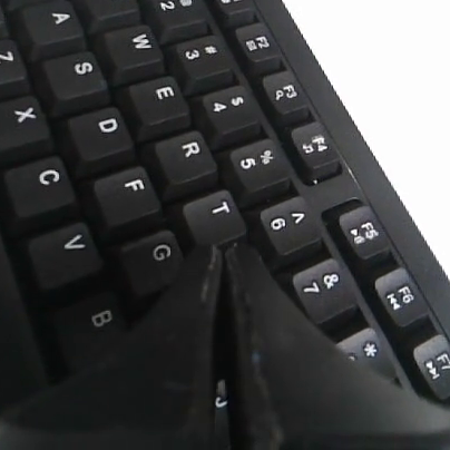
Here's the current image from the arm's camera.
[request] Alignment to the keyboard at [98, 99], two components please: lateral and vertical.
A: 3.3 centimeters to the left, 3.6 centimeters down
B: 3.3 centimeters to the right, 3.6 centimeters down
C: 3.3 centimeters to the left, 3.6 centimeters up
D: 3.3 centimeters to the right, 3.6 centimeters up
[reply] C
[request] How far ahead, along the approach direction, is the keyboard at [98, 99] from the gripper fingers?
A: 9.5 centimeters
B: 4.8 centimeters
C: 2.4 centimeters
[reply] B
